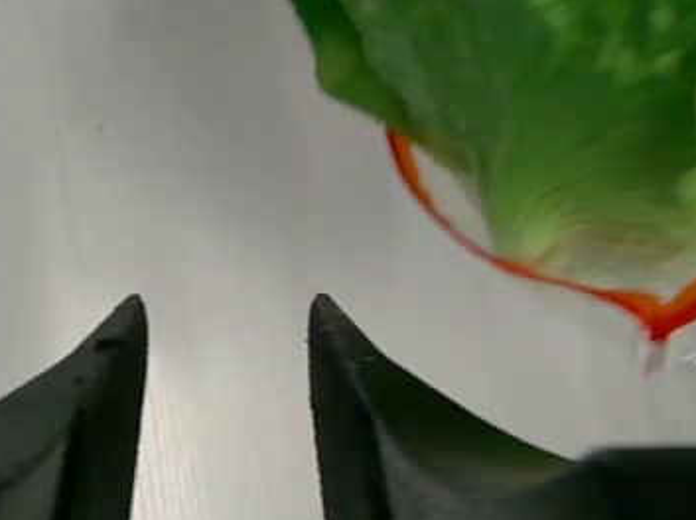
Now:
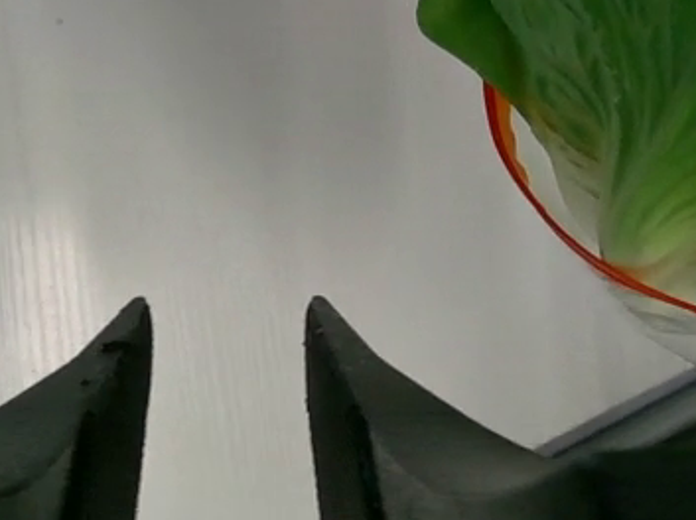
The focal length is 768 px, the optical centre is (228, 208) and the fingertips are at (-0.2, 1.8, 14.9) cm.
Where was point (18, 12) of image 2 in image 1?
[65, 123]
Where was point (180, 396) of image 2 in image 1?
[220, 452]
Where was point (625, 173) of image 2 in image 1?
[488, 181]
